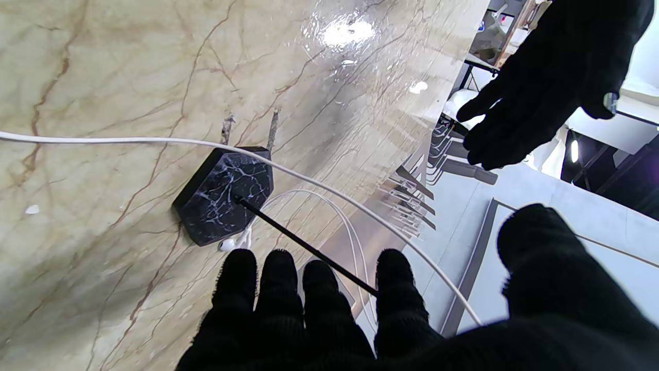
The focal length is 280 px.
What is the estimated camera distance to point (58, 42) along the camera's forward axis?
115 millimetres

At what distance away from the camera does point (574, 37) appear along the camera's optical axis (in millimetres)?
214

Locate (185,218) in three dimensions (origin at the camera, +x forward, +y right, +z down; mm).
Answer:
(209, -108, 24)

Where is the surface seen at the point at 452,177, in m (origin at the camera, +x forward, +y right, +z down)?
(1.062, 0.467, -0.030)

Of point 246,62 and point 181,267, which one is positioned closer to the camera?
point 246,62

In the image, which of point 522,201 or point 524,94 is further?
point 522,201

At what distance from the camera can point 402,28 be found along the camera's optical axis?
0.380 meters

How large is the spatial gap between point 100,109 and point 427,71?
56.8 cm

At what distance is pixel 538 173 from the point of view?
3.835ft

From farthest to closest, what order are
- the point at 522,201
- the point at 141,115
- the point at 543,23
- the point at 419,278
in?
1. the point at 522,201
2. the point at 419,278
3. the point at 543,23
4. the point at 141,115

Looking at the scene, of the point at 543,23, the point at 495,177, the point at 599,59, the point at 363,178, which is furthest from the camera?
the point at 495,177

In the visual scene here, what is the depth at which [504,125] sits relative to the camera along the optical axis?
0.263 meters

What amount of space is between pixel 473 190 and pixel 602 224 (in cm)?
43.0

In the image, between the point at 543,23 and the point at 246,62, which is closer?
the point at 246,62

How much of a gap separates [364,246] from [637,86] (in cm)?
268.7

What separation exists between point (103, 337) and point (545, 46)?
0.433m

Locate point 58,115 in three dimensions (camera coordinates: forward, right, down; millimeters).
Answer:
(127, -124, -32)

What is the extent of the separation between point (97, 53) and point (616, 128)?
5.735 m

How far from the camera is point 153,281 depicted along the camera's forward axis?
229 mm

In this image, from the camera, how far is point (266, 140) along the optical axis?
0.260 meters

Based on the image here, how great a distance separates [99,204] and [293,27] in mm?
181

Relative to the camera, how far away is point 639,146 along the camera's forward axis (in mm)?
3696

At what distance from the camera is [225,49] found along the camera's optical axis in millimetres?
181
